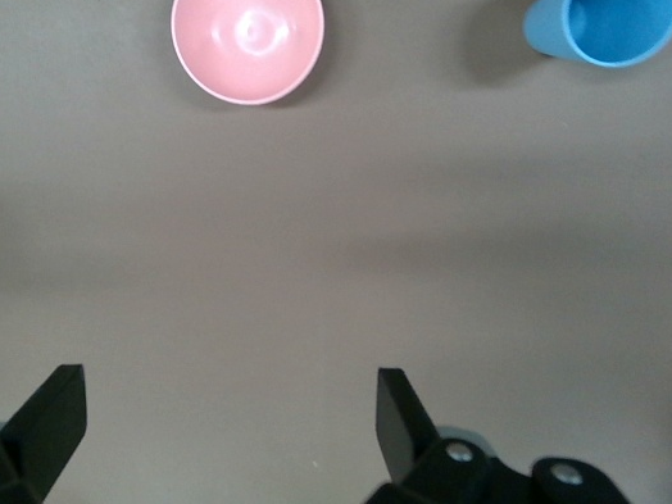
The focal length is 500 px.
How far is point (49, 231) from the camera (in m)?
0.558
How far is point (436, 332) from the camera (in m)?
0.545
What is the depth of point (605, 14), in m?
0.430
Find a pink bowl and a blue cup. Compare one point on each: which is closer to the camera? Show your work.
Pink bowl: at (246, 13), depth ≈ 47.3 cm
Blue cup: at (608, 17), depth ≈ 42.7 cm
Depths: 42.7 < 47.3
Closer: blue cup
